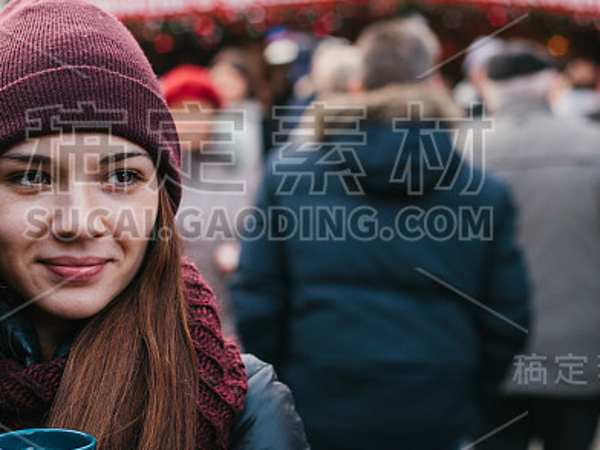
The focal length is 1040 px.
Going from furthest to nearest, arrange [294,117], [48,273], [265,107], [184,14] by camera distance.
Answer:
[184,14], [265,107], [294,117], [48,273]

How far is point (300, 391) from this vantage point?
2702 millimetres

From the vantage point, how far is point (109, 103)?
129cm

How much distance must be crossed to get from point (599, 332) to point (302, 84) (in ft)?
13.5

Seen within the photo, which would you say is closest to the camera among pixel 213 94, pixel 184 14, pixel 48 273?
pixel 48 273

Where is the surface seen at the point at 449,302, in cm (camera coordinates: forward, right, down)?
(268, 38, 20)

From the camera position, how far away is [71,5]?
4.32 ft

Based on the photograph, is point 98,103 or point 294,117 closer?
point 98,103

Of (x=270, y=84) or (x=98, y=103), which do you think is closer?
(x=98, y=103)

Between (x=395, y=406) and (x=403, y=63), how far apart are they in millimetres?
900

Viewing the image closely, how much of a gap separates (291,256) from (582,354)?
1054mm

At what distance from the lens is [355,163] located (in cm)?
263

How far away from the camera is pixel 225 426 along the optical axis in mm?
1336

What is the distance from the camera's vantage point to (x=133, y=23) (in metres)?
13.0

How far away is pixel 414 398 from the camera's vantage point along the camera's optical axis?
2.64m

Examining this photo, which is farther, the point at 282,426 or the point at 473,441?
the point at 473,441

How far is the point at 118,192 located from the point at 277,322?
1.50 m

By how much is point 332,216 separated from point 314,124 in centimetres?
28

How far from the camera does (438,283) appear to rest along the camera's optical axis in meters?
2.65

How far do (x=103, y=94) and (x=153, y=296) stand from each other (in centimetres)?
27

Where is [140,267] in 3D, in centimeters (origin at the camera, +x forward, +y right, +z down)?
(135, -21, 5)

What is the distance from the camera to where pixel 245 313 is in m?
2.72

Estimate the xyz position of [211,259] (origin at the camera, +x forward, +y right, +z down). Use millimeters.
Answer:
(3649, -310, 120)
